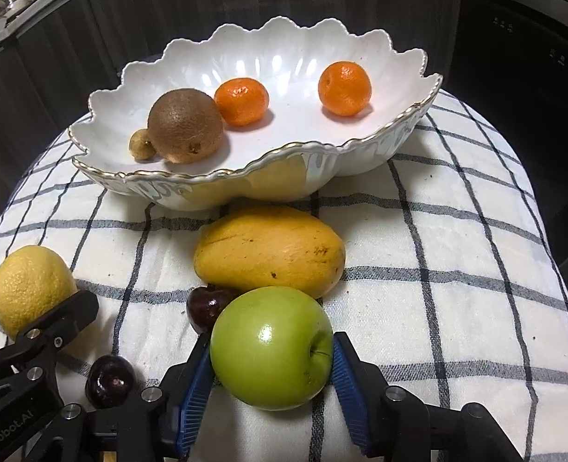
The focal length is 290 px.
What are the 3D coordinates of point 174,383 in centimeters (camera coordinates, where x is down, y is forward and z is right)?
(4.6, 7.5, -3.4)

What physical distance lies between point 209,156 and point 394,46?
2.361 ft

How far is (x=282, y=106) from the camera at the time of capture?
0.251 m

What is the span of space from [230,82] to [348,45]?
0.452 feet

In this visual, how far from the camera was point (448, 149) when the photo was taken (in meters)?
0.212

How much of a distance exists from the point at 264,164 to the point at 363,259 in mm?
80

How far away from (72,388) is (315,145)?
182 millimetres

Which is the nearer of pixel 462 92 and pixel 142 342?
pixel 142 342

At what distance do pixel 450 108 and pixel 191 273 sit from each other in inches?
11.99

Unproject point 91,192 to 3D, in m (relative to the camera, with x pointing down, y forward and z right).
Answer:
(-0.041, 0.217, -0.175)

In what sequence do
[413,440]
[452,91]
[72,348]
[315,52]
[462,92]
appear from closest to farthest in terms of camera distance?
1. [413,440]
2. [72,348]
3. [315,52]
4. [462,92]
5. [452,91]

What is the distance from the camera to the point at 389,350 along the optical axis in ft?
0.399

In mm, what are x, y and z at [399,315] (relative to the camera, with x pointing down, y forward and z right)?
(41, 132, 59)

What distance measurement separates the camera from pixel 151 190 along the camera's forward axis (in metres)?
0.124

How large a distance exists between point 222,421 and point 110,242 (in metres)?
0.145

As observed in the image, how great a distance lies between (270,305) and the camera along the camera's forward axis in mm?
94

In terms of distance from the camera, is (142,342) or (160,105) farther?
(160,105)

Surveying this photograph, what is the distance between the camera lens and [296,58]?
0.923ft

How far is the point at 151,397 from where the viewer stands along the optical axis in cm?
6.4

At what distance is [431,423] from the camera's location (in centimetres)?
5.8

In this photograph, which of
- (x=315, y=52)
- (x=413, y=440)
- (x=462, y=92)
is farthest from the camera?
(x=462, y=92)

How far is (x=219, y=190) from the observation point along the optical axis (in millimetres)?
127

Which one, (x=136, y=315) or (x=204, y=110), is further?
(x=204, y=110)
